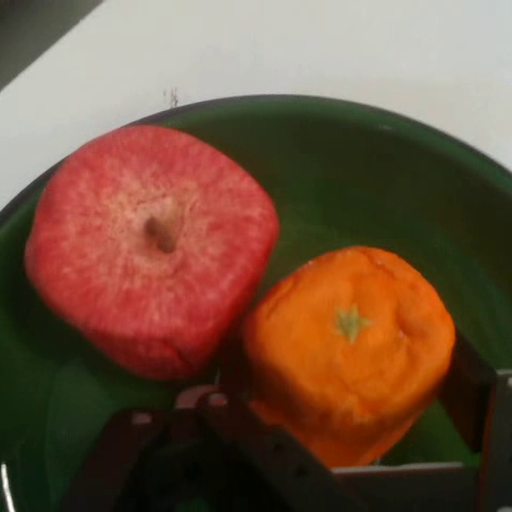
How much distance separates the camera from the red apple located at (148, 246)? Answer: about 17.8 cm
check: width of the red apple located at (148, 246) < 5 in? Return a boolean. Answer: true
